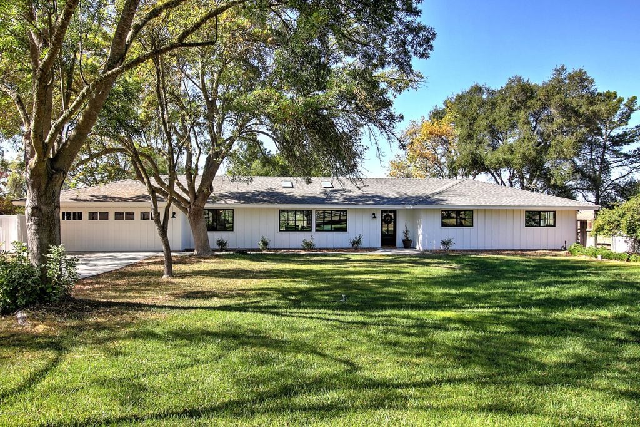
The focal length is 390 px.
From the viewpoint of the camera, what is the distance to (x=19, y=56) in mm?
9703

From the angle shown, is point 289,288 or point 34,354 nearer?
point 34,354

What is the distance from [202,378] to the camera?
12.4ft

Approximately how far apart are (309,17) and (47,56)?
4.20m

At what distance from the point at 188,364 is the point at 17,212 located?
30.7m

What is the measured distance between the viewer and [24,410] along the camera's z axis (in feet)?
10.3

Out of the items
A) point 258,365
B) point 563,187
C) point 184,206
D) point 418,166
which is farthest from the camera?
point 418,166

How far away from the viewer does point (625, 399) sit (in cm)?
336

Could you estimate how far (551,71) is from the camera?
29.6 meters

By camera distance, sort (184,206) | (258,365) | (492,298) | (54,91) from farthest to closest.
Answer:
(184,206)
(54,91)
(492,298)
(258,365)

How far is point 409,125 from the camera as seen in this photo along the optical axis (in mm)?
34344

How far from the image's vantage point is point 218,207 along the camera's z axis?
60.1 feet

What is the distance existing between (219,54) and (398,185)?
1378 cm

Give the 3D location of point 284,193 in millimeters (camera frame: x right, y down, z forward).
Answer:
(-1826, -1051, 20125)

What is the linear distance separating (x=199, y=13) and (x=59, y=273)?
6.27 metres

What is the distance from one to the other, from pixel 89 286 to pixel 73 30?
5733 mm

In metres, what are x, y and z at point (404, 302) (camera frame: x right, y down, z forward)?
(1.58, 1.66, 7.26)

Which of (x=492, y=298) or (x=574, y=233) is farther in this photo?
(x=574, y=233)

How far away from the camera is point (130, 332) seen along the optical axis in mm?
5320

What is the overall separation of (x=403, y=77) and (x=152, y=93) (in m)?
7.39

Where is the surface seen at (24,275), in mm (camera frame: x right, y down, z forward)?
(-4631, 963, 6090)

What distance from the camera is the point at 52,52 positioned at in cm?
603

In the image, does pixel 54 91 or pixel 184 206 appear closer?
pixel 54 91
